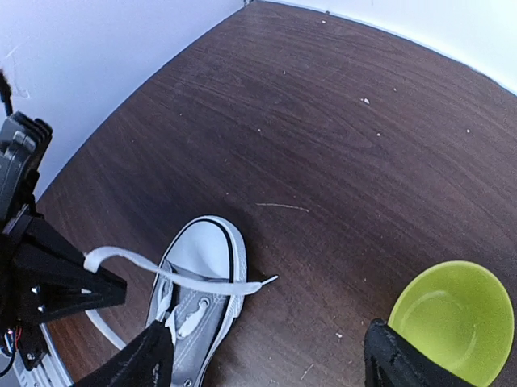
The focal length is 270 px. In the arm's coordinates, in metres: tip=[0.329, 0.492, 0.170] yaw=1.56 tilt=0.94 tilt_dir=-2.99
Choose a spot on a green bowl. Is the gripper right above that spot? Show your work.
Green bowl: at (453, 312)
Going straight down, the gripper lands at: (304, 333)
Gap right in the picture ≈ 0.137 m
Gap up in the picture ≈ -0.001 m
Picture right, in the arm's axes = (cos(yaw), sin(yaw)) = (cos(1.56), sin(1.56)) = (0.011, 1.000)
Picture up, in the arm's axes = (-sin(yaw), cos(yaw)) = (-1.000, 0.011)
Move = gap right × picture right + gap up × picture up = 0.137 × (0.011, 1.000) + (-0.001) × (-1.000, 0.011) = (0.003, 0.137) m
New position = tip + move = (0.329, 0.492) + (0.003, 0.137) = (0.332, 0.629) m
Length of the move = √(0.003² + 0.137²) = 0.137 m
Lined up (within 0.02 m)? 0.137 ≥ 0.02, so no
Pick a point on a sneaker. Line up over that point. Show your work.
Sneaker: at (199, 289)
Going straight down, the gripper lands at: (304, 333)
Gap right in the picture ≈ -0.075 m
Gap up in the picture ≈ 0.036 m
Picture right, in the arm's axes = (cos(yaw), sin(yaw)) = (cos(1.56), sin(1.56)) = (0.011, 1.000)
Picture up, in the arm's axes = (-sin(yaw), cos(yaw)) = (-1.000, 0.011)
Move = gap right × picture right + gap up × picture up = -0.075 × (0.011, 1.000) + 0.036 × (-1.000, 0.011) = (-0.037, -0.075) m
New position = tip + move = (0.329, 0.492) + (-0.037, -0.075) = (0.292, 0.417) m
Length of the move = √((-0.037)² + (-0.075)²) = 0.084 m
Lined up before moving (within 0.02 m)? 0.084 ≥ 0.02, so no
